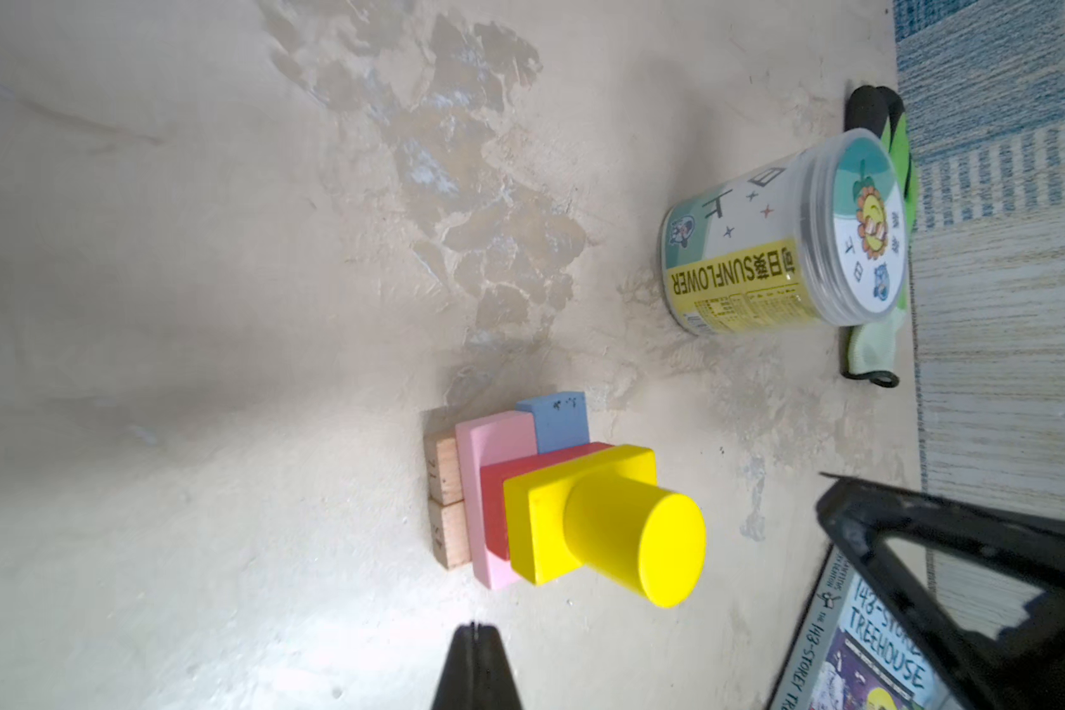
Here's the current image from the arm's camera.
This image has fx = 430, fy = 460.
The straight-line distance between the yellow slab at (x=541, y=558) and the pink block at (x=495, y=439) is 0.04 m.
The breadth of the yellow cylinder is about 0.03 m.
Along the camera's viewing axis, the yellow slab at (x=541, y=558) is 0.14 m out.
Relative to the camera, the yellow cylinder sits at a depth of 0.12 m.
